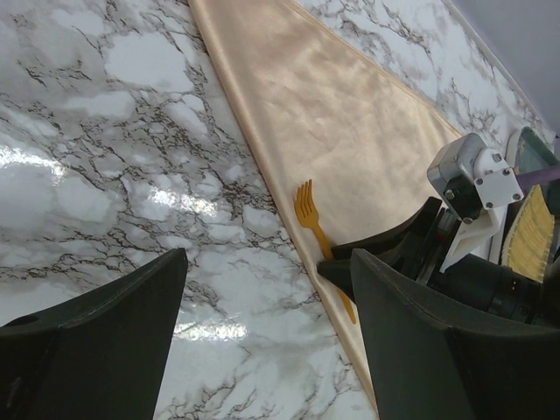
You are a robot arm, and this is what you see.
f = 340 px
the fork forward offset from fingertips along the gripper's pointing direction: 5.0 inches
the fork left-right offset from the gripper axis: right by 1.1 inches
